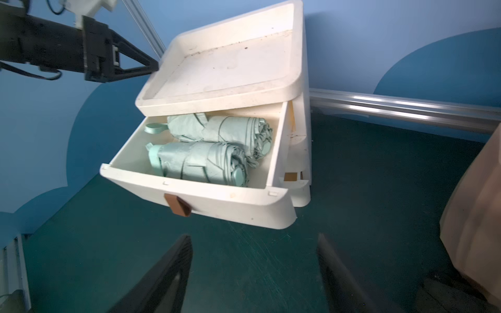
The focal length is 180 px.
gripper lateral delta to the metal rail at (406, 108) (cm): right: 30.9
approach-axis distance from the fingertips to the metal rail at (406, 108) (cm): 29.2
